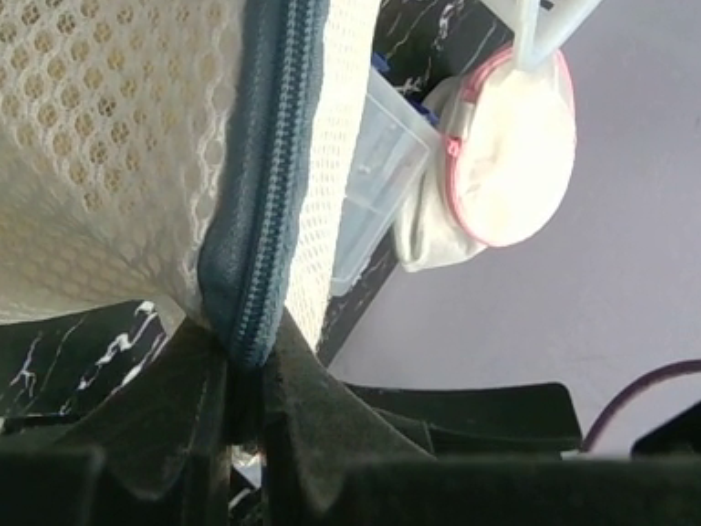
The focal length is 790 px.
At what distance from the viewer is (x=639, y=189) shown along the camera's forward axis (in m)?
0.793

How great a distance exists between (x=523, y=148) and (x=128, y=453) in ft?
1.775

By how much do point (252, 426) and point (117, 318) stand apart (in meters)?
0.341

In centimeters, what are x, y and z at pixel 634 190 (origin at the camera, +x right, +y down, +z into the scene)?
(27.1, -7.1, 79.5)

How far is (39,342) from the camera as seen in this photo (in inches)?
14.84

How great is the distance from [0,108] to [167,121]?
0.084 feet

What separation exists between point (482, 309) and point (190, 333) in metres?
0.723

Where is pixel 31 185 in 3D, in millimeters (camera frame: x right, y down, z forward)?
(-47, -11, 112)

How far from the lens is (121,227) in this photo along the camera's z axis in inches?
4.26

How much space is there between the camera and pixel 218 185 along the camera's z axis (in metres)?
0.103

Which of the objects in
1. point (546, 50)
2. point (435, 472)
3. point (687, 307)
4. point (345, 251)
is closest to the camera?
point (435, 472)

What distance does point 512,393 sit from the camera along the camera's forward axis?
0.926 ft

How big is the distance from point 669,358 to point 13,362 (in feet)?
1.971

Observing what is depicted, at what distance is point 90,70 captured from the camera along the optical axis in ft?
0.349

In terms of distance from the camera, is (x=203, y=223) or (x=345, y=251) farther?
(x=345, y=251)

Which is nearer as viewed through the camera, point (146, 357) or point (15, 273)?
point (15, 273)

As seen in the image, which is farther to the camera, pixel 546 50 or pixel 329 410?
pixel 546 50

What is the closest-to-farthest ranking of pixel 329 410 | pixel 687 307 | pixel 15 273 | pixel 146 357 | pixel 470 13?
pixel 329 410 < pixel 15 273 < pixel 146 357 < pixel 470 13 < pixel 687 307

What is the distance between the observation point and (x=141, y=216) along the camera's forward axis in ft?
0.349

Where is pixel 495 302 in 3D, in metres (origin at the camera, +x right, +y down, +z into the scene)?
(0.142, 0.038, 0.818)

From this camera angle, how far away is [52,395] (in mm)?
415

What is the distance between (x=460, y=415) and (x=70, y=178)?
0.626 feet

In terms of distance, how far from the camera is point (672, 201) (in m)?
0.783
